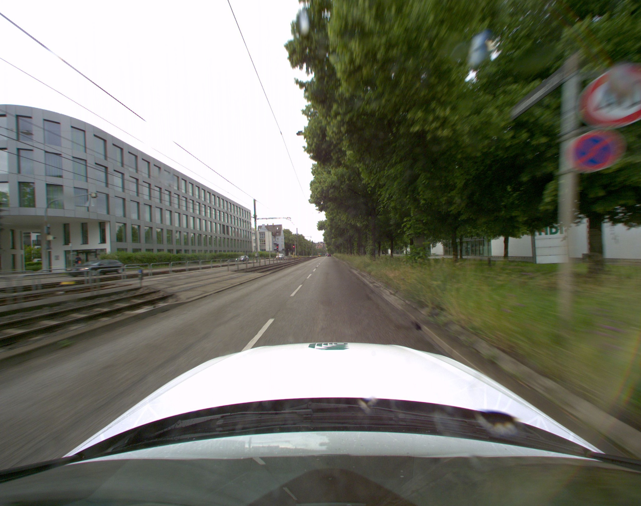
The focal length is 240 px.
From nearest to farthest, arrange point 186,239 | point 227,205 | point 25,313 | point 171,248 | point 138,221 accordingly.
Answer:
point 25,313 < point 138,221 < point 171,248 < point 186,239 < point 227,205

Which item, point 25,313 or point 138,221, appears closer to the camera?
point 25,313

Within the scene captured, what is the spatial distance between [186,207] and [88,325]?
168 ft

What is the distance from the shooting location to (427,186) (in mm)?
8152

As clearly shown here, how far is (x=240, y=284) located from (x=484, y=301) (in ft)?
34.9

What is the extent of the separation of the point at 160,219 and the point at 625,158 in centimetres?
5055

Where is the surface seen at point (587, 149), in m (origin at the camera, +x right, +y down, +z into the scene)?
(2.85, -1.09, 2.60)

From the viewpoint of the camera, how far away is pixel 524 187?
9.88 m

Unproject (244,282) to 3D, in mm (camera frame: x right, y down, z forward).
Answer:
(-4241, 1630, 12688)

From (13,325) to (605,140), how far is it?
11.0 m

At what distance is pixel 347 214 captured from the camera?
752 inches

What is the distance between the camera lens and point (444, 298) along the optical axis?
4.95m

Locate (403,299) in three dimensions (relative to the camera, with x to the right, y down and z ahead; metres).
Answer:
(2.13, 1.28, 6.50)

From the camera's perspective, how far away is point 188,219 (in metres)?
49.3

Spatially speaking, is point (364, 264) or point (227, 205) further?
point (227, 205)

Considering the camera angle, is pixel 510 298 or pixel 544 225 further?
pixel 544 225

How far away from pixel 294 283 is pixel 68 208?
32.7 metres

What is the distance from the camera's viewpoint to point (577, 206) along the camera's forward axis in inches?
316

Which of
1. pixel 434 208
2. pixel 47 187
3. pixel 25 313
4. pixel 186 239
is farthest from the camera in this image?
pixel 186 239

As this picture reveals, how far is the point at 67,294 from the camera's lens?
9119mm

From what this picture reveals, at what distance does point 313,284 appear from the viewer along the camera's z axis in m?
11.1

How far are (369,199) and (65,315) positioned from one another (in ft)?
52.6

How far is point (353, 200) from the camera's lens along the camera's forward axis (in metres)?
19.2
